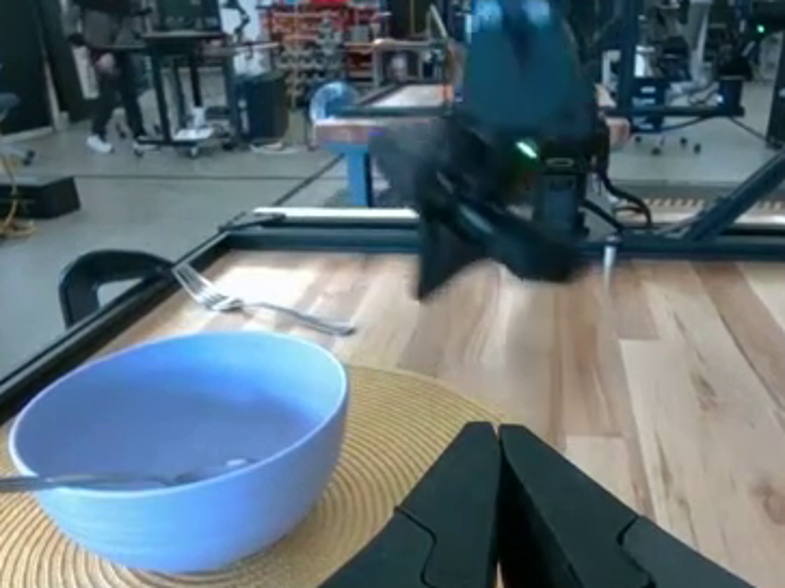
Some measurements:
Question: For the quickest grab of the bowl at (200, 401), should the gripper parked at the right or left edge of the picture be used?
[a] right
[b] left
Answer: b

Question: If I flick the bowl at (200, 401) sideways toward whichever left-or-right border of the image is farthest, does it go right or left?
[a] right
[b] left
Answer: a

